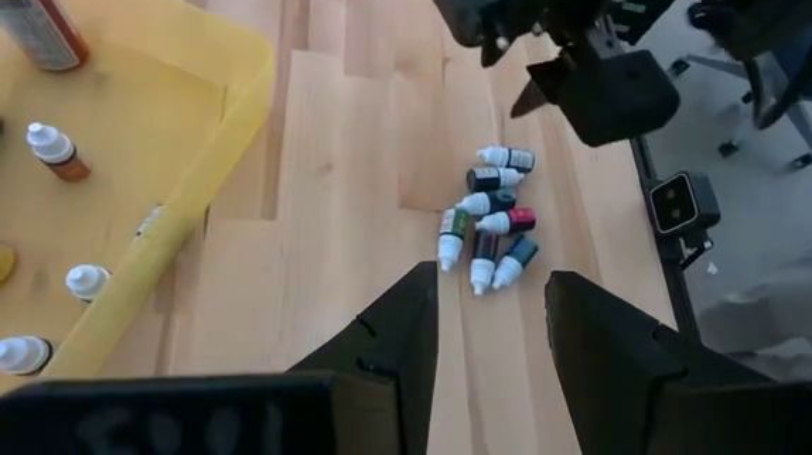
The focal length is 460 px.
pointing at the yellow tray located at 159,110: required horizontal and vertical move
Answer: 22.7 centimetres to the left and 0.7 centimetres up should do it.
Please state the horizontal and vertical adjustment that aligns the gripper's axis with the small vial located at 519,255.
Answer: In the tool frame, pointing the fingers straight at the small vial located at 519,255 calls for a shift of 3.6 centimetres to the right and 9.8 centimetres down.
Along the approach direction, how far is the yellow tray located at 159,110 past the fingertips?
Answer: Roughly 23.6 centimetres.
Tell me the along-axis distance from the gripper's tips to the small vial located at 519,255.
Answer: It's 21.6 centimetres.
